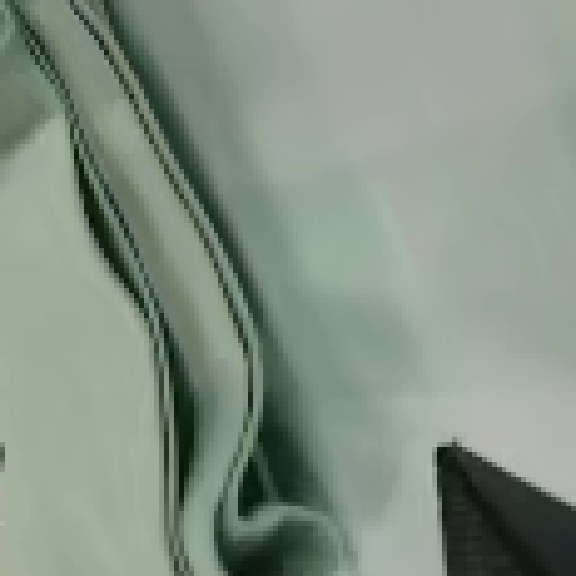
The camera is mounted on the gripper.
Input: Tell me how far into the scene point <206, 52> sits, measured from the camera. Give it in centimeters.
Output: Around 20.9 cm
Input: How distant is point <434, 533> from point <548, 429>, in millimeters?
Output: Around 41 mm
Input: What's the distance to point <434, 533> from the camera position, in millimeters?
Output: Around 223 mm
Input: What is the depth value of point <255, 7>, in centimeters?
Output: Around 19.7 cm
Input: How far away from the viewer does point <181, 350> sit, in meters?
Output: Around 0.235 m
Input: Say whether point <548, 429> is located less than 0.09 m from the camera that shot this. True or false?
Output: False
